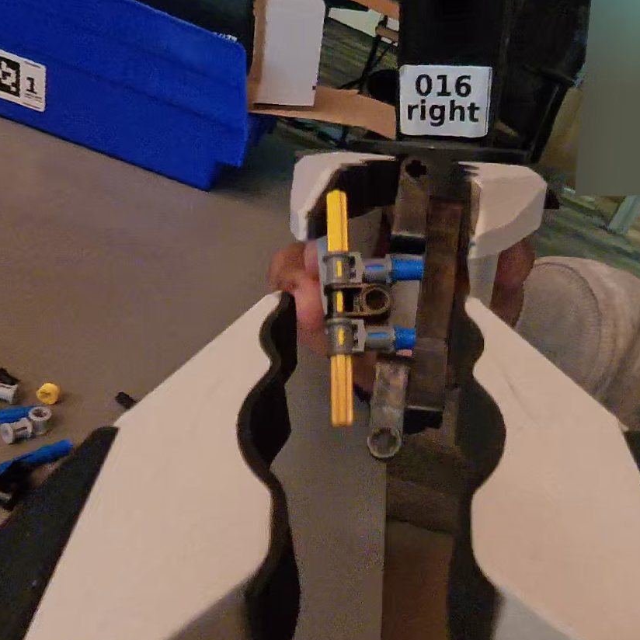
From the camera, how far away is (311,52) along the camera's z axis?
18.32 inches

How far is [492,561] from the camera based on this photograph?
70mm

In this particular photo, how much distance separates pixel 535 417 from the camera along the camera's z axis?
9.2 centimetres

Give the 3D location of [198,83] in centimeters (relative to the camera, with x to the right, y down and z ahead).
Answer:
(-7.2, -14.7, 41.6)

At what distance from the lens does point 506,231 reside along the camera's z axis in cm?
15.2

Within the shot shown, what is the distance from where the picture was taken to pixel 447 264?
139mm

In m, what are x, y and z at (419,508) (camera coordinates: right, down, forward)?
(0.046, 0.085, 0.272)

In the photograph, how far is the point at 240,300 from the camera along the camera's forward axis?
0.356 m

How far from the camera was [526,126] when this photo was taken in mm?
2169

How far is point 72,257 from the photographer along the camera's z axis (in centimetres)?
33.9

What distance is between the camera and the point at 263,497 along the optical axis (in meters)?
0.081
